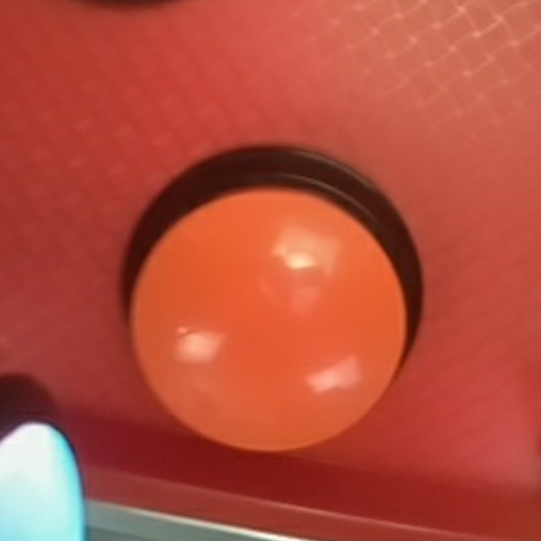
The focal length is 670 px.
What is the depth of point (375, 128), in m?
0.192
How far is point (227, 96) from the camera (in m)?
0.188
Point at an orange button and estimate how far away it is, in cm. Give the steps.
Position in the image: (270, 308)
Edge pixels: (151, 386), (386, 255)
Span in pixels = √((386 − 151)² + (386 − 255)²) = 269 px
Real span ≈ 6.7 cm
Distance = focal length × real span / span in pixels = 670 × 6.7 / 269 = 16.7 cm
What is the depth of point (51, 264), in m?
0.192
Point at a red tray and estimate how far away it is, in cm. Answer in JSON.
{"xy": [432, 27], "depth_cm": 19.0}
